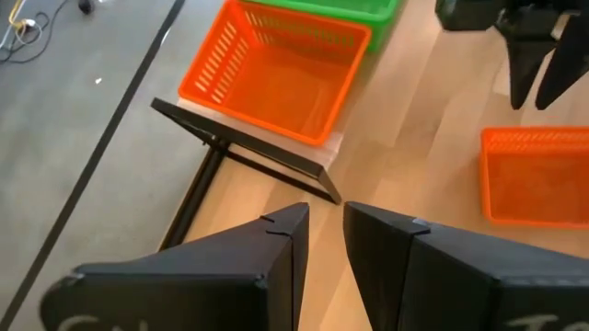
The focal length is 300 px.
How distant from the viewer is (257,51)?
1.072 ft

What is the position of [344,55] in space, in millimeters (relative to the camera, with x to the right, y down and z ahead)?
(46, -107, 285)

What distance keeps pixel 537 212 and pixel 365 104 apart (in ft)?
0.853

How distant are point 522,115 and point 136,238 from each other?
1.347 meters

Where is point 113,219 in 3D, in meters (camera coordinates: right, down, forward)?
(-0.802, 0.230, 1.294)

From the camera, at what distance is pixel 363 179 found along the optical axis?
1.383 feet

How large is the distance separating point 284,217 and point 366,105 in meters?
0.400

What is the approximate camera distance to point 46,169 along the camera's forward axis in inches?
56.94

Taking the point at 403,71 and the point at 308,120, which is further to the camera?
the point at 403,71

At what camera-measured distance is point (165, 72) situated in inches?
57.23

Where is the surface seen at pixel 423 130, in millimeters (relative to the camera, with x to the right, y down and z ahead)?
(180, -52, 422)

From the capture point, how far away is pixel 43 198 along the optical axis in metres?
1.405

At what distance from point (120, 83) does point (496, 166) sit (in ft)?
5.439

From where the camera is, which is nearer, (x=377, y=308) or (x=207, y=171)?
(x=377, y=308)

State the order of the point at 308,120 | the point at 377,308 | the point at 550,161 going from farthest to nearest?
the point at 550,161
the point at 308,120
the point at 377,308

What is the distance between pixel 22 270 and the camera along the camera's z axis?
1.321 meters

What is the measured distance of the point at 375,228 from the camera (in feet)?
0.261

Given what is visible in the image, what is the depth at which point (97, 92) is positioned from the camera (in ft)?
4.963

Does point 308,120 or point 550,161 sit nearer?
point 308,120

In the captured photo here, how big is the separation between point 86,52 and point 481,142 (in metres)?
1.946

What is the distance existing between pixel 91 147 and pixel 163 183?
463 mm

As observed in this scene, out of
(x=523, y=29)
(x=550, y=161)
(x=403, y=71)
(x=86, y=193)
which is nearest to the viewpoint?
(x=523, y=29)

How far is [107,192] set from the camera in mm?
1338
